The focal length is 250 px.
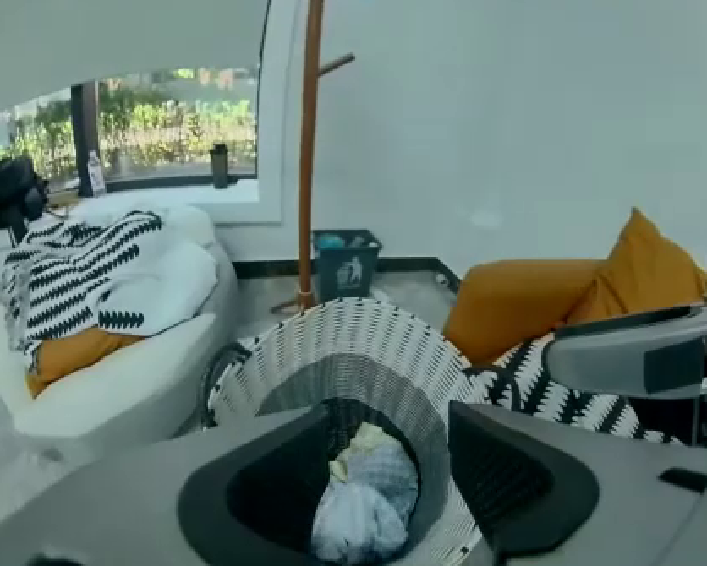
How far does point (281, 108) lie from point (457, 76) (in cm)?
78.9

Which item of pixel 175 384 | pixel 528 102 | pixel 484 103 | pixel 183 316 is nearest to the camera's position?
pixel 175 384

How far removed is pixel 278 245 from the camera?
1182 millimetres

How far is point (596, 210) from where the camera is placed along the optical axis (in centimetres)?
60.7

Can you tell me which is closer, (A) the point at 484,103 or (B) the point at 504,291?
(B) the point at 504,291

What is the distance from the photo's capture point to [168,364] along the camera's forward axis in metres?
0.475

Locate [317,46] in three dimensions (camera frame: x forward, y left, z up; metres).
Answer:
(0.425, 0.088, 0.498)

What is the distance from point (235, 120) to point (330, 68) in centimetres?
79.1

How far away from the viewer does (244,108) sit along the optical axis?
1.026 m

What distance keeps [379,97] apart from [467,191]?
0.643 metres

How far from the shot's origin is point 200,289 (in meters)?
0.675

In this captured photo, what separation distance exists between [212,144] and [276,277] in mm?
739

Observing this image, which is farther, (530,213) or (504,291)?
(530,213)

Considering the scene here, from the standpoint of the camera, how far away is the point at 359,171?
3.531 feet

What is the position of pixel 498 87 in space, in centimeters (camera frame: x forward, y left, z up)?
(87.8, -63.5, 89.9)

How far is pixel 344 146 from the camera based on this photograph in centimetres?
100.9

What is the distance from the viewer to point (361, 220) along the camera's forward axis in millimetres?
1198

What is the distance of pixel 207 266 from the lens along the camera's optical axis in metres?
0.727

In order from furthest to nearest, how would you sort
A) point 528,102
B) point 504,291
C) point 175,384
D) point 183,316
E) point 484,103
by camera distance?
point 484,103 → point 528,102 → point 183,316 → point 175,384 → point 504,291

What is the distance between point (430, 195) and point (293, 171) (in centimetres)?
65.8

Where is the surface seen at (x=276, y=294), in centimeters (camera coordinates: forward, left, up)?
(113.1, 34.4, -5.3)

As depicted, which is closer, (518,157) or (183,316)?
(183,316)

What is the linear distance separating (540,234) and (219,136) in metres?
1.505
